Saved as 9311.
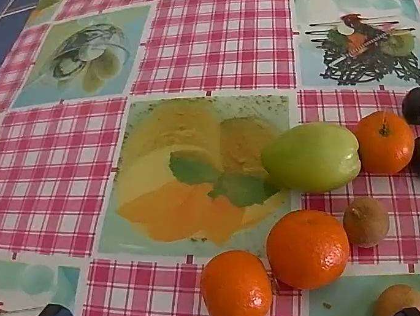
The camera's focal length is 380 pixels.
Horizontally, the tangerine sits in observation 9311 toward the right.
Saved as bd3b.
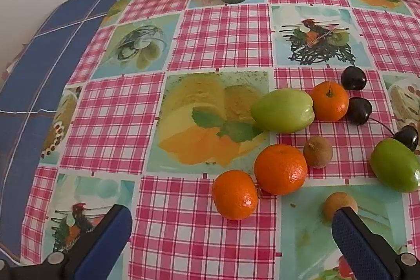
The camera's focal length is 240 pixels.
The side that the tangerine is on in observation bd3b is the right.
